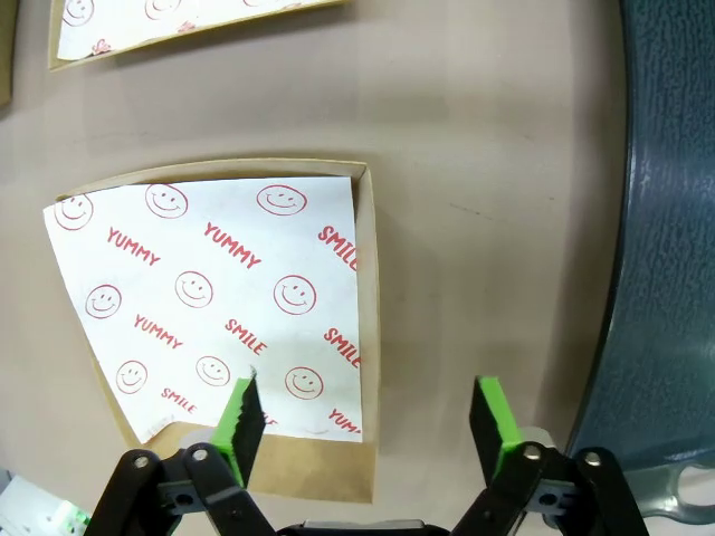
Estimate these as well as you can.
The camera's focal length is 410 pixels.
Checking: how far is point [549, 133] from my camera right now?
Approximately 13 cm

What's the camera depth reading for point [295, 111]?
Approximately 14 cm

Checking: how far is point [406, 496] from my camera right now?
Approximately 19 cm

